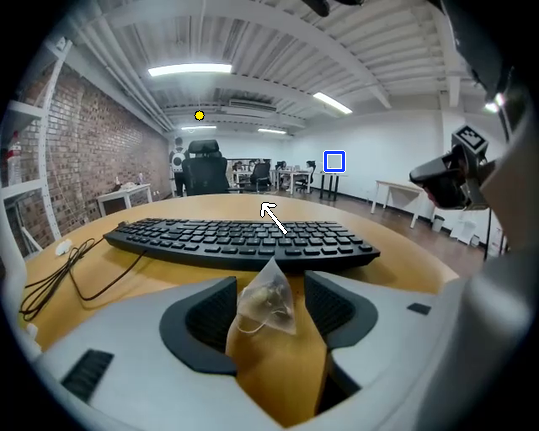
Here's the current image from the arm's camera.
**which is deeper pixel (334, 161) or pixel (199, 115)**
pixel (334, 161)

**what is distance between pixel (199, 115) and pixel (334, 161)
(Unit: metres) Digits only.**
4.47

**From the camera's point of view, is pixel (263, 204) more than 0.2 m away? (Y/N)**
Y.

